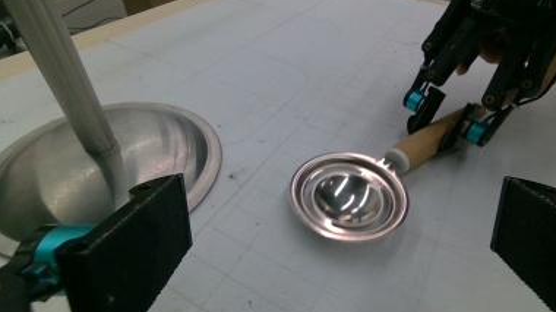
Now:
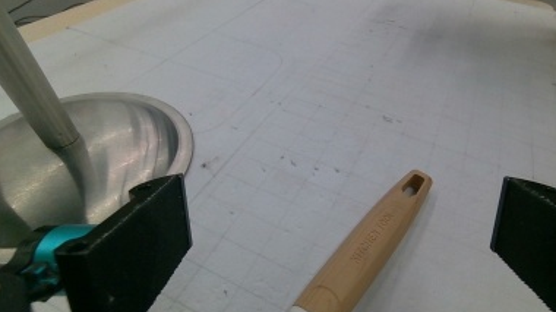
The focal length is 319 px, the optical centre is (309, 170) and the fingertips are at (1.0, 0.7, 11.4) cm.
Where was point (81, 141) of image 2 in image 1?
[117, 147]
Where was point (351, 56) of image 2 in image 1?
[376, 75]
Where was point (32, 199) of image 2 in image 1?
[70, 202]
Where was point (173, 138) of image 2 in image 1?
[201, 148]
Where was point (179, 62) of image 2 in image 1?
[209, 75]
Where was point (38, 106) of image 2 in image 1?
[82, 111]
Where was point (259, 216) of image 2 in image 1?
[284, 228]
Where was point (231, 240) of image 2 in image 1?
[257, 251]
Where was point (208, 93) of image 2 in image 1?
[236, 106]
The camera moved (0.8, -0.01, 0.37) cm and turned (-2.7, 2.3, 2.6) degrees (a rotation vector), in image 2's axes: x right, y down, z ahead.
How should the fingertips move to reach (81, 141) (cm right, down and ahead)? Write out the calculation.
Match in image 1: (117, 147)
Lens distortion: small
Corrected for the turn = (117, 147) rotated by (2.7, -2.3, -2.6) degrees = (97, 140)
Parallax in x = 97 - 81 = 16 px
Pixels from centre = 97 - 309 = -212 px
Depth = (focal length · move right - pixels from centre · move ahead) / parallax = (319 · 0.8 - (-212) · 0.37) / 16 = (255.2 - (-78.44)) / 16 = 333.64 / 16 = 20.9 cm
Right of the camera = (x - centre x) · depth / focal length = (81 - 309) · 20.9 / 319 = -14.9 cm
Down from the camera = (y - centre y) · depth / focal length = (141 - 170) · 20.9 / 319 = -1.9 cm
Offset = (right, down, depth) - fingertips = (-14.9, -1.9, 20.9) - (1.0, 0.7, 11.4) = (-15.9, -2.6, 9.5) cm
Between the fingers? no
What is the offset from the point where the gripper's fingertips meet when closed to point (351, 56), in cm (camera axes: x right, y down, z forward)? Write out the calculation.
Match in image 1: (376, 75)
Lens distortion: small
Corrected for the turn = (376, 75) rotated by (2.7, -2.3, -2.6) degrees = (359, 56)
Parallax in x = 359 - 351 = 8 px, too small to triangulate
Depth by eye ≈ 33.1 cm
Right of the camera ≈ 4.5 cm
Down from the camera ≈ -11.9 cm
Offset = (right, down, depth) - fingertips = (4.5, -11.9, 33.1) - (1.0, 0.7, 11.4) = (3.5, -12.6, 21.7) cm
Between the fingers? no
